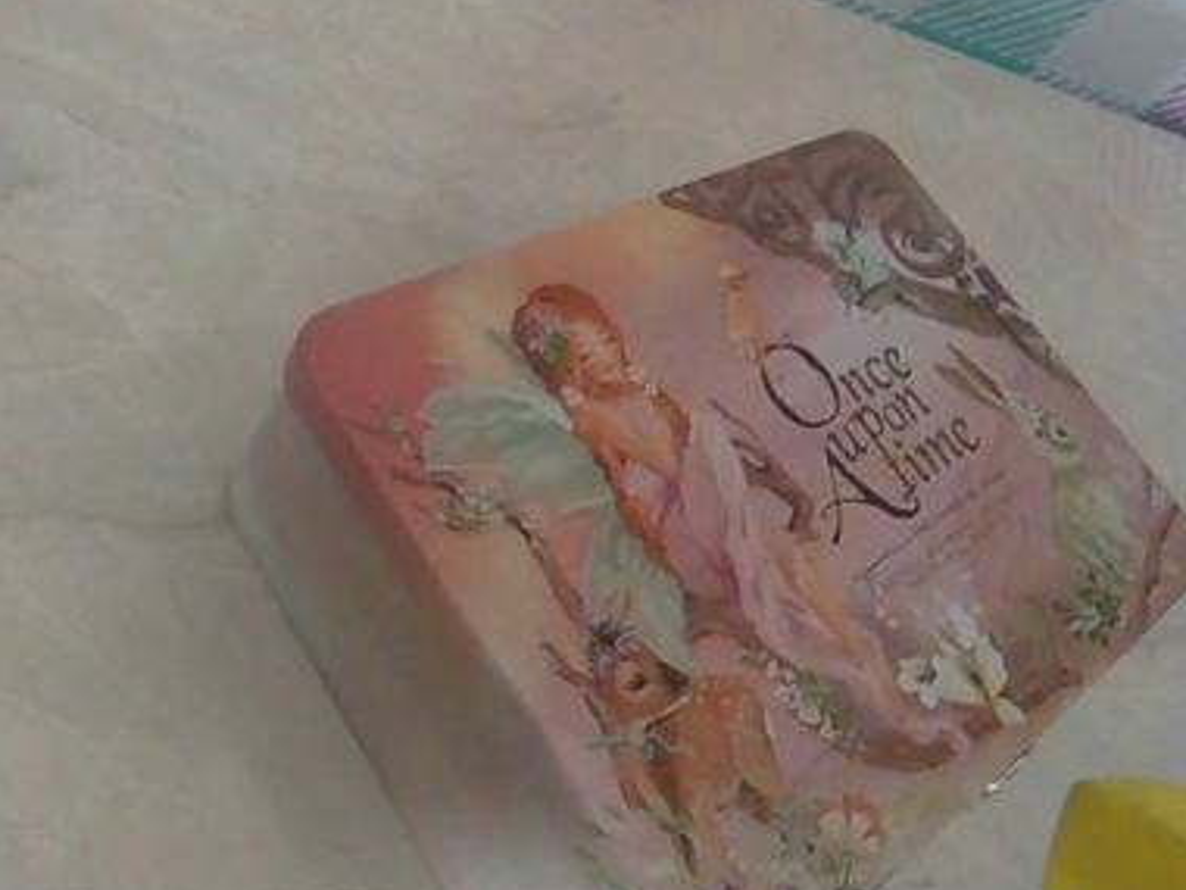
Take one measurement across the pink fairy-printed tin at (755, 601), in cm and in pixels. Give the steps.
Physical size: about 17.5 cm
Edge pixels: (543, 238), (904, 855)
Size in pixels = sqrt((904 - 543)^2 + (855 - 238)^2) = 715 px
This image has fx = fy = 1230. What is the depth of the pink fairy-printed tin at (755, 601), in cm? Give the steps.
Depth = focal length * physical size / size in pixels = 1230 * 17.5 / 715 = 30.1 cm
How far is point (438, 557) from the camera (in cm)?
27.2
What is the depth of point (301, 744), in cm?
32.8
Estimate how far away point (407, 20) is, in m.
0.490
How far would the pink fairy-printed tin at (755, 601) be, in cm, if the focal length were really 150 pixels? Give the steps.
Depth = focal length * physical size / size in pixels = 150 * 17.5 / 715 = 3.7 cm
